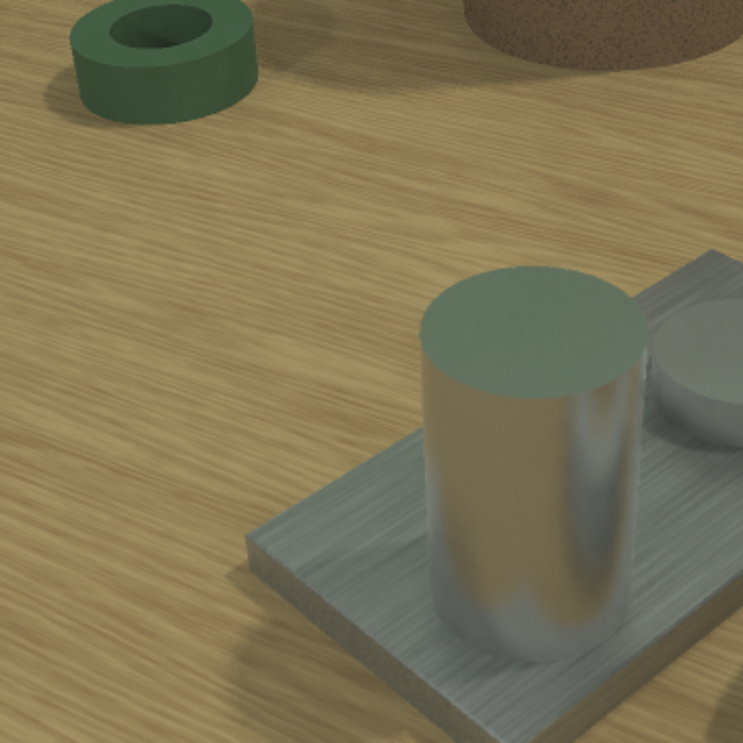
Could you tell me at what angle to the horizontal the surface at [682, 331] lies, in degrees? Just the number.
0
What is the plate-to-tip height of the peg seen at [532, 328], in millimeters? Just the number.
58
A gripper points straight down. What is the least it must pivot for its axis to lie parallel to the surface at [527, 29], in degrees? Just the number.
4
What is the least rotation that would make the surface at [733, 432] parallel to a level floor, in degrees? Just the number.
90
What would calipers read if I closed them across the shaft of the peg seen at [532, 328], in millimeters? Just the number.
36
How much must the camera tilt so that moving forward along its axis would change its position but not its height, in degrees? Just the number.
37
